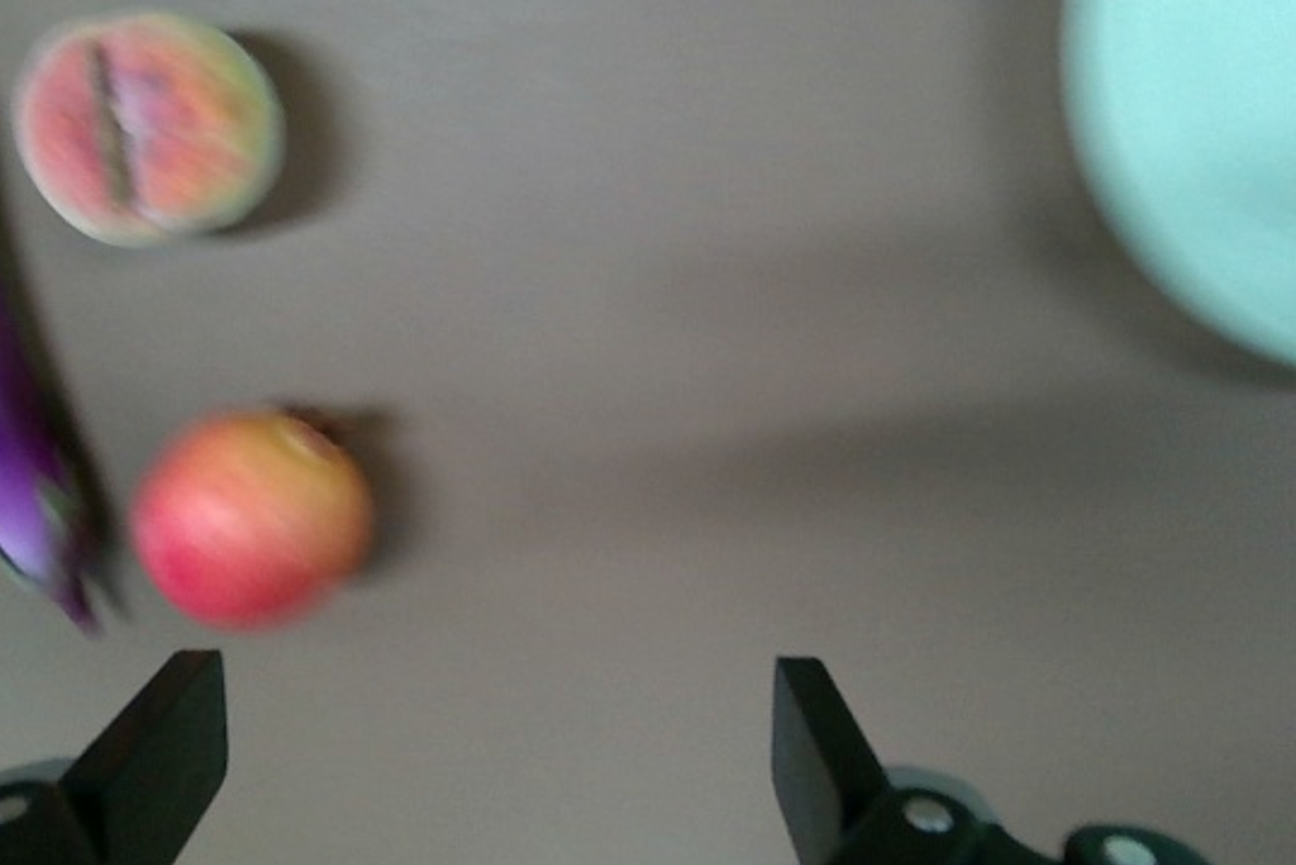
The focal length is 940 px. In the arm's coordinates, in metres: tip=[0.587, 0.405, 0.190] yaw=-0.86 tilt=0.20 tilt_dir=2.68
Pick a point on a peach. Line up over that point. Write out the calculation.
Peach: pixel (148, 128)
Going straight down, the gripper lands at: (631, 397)
Offset right in the image: about -0.145 m
Offset up in the image: about 0.100 m
Image right, in the arm's axes = (cos(yaw), sin(yaw)) = (cos(-0.86), sin(-0.86)) = (0.652, -0.758)
Image up, in the arm's axes = (-sin(yaw), cos(yaw)) = (0.758, 0.652)
Move = offset right * image right + offset up * image up = -0.145 * (0.652, -0.758) + 0.100 * (0.758, 0.652) = (-0.019, 0.175) m
Goal = tip + move = (0.587, 0.405) + (-0.019, 0.175) = (0.568, 0.580) m
Distance to move = sqrt((-0.019)^2 + 0.175^2) = 0.176 m
Lined up before moving (within 0.02 m)? 0.176 >= 0.02, so no
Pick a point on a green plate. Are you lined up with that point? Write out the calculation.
Green plate: pixel (1198, 32)
Going straight down, the gripper lands at: (631, 397)
Offset right in the image: about 0.176 m
Offset up in the image: about 0.123 m
Image right, in the arm's axes = (cos(yaw), sin(yaw)) = (cos(-0.86), sin(-0.86)) = (0.652, -0.758)
Image up, in the arm's axes = (-sin(yaw), cos(yaw)) = (0.758, 0.652)
Move = offset right * image right + offset up * image up = 0.176 * (0.652, -0.758) + 0.123 * (0.758, 0.652) = (0.208, -0.053) m
Goal = tip + move = (0.587, 0.405) + (0.208, -0.053) = (0.795, 0.352) m
Distance to move = sqrt(0.208^2 + (-0.053)^2) = 0.215 m
Lined up (within 0.02 m)? 0.215 >= 0.02, so no
